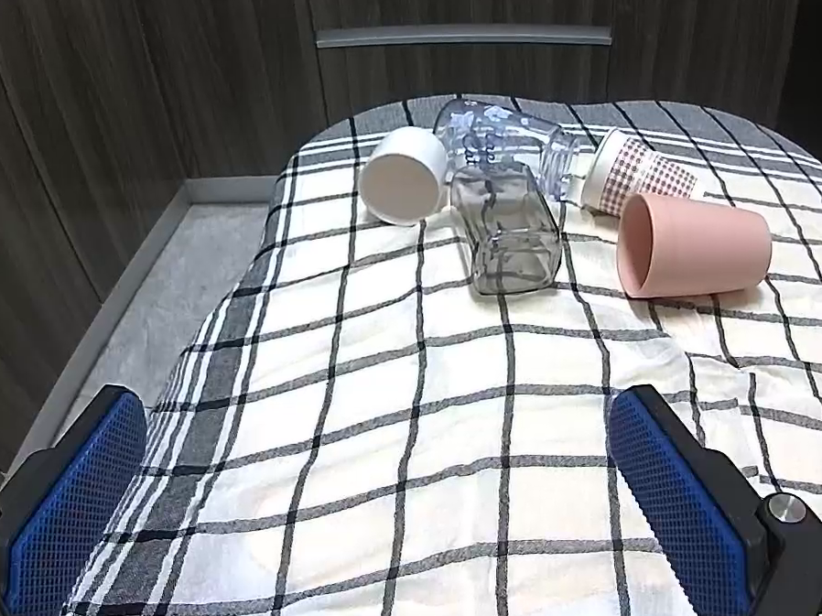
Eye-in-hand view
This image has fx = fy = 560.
* **the white cup at column 400, row 185 - width (inches):** 2.7
* **true distance the checked cloth at column 477, row 433 to the pink cup at column 696, row 245 (inches):** 7.5
* **depth to the pink cup at column 696, row 245 (inches):** 13.1
* **the table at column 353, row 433 z distance from camera (inches):** 12.3
* **far object the checked cloth vs the white cup at column 400, row 185:** white cup
